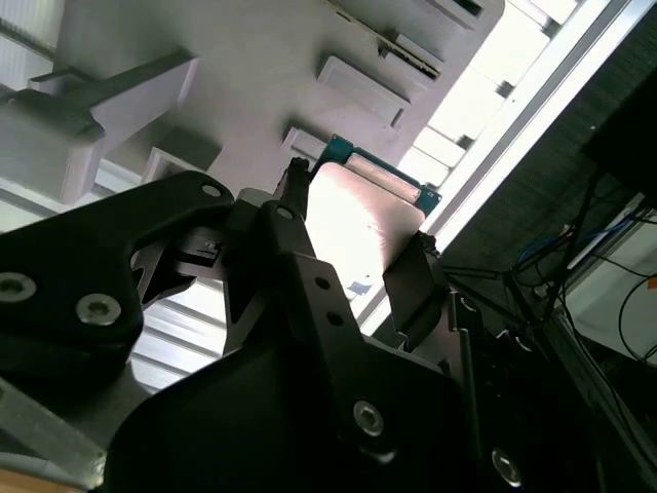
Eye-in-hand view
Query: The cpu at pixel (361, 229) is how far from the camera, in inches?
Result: Along the camera's viewing axis, the cpu at pixel (361, 229) is 5.7in out.
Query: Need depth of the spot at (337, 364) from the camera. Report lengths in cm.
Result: The range from the camera to the spot at (337, 364) is 6.8cm.
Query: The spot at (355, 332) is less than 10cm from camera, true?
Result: yes
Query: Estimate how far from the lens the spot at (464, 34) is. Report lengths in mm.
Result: In camera coordinates, the spot at (464, 34) has a depth of 232mm.
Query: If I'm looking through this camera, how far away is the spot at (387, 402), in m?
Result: The distance between the lens and the spot at (387, 402) is 0.067m.
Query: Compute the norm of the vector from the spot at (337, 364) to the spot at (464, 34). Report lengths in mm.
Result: distance from the spot at (337, 364) to the spot at (464, 34) is roughly 229mm
